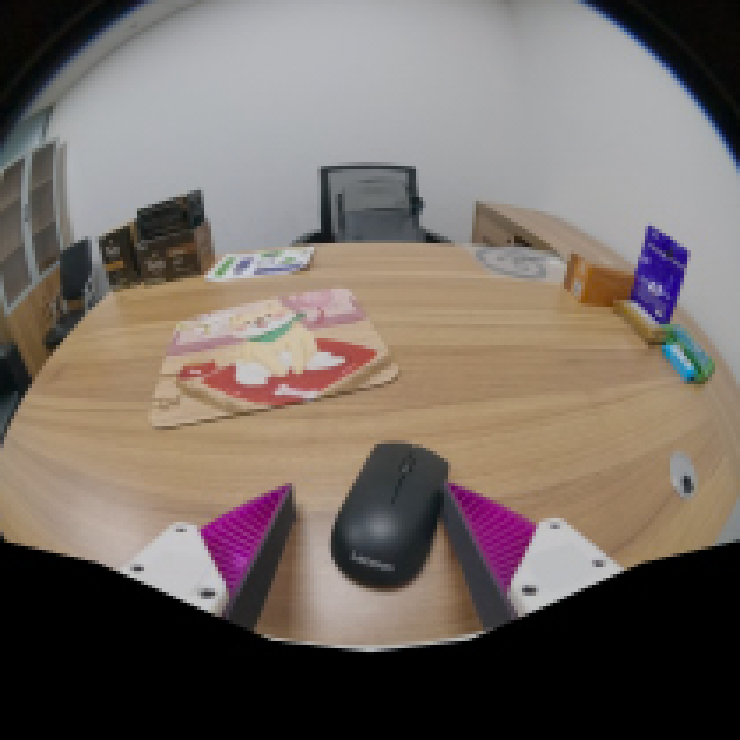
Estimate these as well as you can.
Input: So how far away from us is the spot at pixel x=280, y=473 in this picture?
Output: The camera is 216 mm from the spot at pixel x=280, y=473.
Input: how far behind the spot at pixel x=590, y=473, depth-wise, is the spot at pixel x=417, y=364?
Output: Roughly 109 mm.
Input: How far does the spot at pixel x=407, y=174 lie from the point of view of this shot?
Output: It's about 1148 mm away.
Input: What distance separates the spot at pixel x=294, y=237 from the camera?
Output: Depth: 1648 mm.
